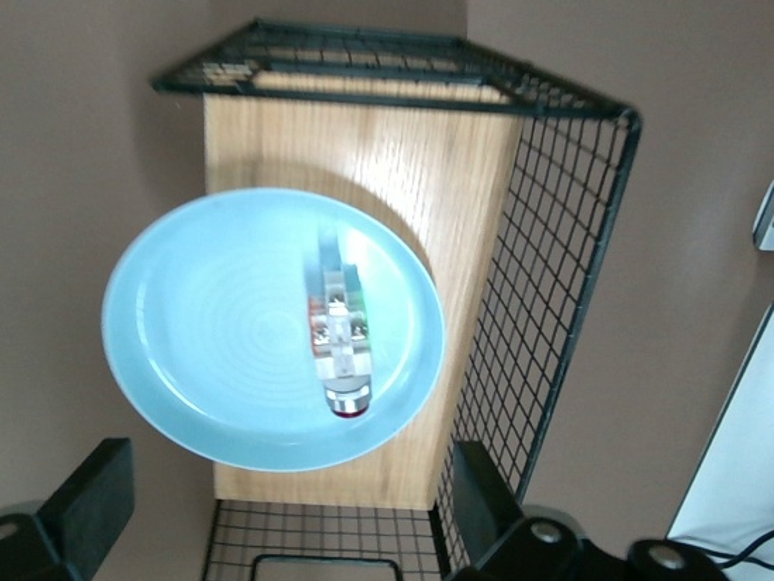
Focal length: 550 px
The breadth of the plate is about eighteen centimetres.
